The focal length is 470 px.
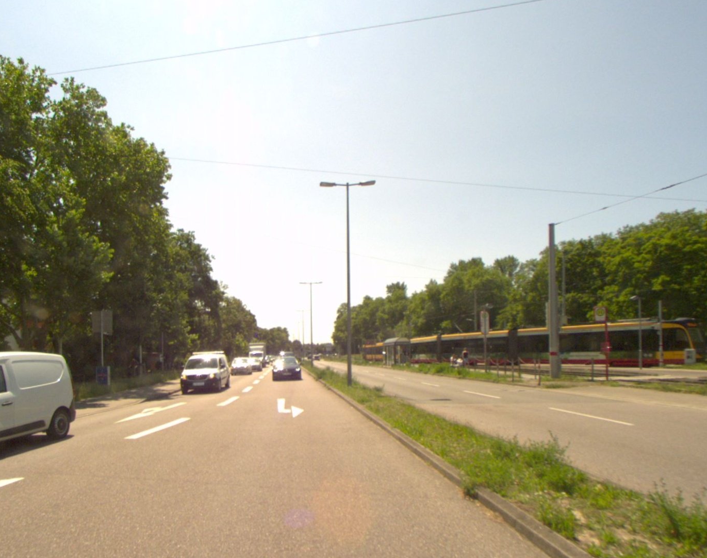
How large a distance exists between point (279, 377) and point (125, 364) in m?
16.3

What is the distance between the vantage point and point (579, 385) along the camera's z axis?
20.8m

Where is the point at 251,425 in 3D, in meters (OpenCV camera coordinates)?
(-2.43, 3.43, 10.44)

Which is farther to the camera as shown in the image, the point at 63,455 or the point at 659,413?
the point at 659,413

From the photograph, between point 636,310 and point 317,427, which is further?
point 636,310

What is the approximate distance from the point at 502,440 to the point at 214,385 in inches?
555

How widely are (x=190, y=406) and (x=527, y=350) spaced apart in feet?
116

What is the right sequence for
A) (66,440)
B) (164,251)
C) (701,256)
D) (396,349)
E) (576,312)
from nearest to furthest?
(66,440) < (164,251) < (396,349) < (701,256) < (576,312)

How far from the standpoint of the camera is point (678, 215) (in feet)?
285

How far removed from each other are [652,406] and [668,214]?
274 feet

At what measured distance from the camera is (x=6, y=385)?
7.07m

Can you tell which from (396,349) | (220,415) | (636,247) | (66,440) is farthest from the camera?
(636,247)

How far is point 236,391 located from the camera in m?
20.8

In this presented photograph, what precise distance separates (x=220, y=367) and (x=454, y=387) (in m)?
10.9

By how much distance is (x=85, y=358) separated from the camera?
2684cm

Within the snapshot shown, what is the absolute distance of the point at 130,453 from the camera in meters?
7.45

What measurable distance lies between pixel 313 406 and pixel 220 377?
24.8 ft

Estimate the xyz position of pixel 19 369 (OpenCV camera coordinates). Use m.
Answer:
(-6.25, 1.61, 7.70)

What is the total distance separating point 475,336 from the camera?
49.6 meters

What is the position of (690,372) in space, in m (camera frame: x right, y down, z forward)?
(17.61, 5.30, 28.29)

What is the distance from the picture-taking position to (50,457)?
7053 millimetres

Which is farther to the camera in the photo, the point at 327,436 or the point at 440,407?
the point at 440,407

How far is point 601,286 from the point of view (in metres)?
64.7
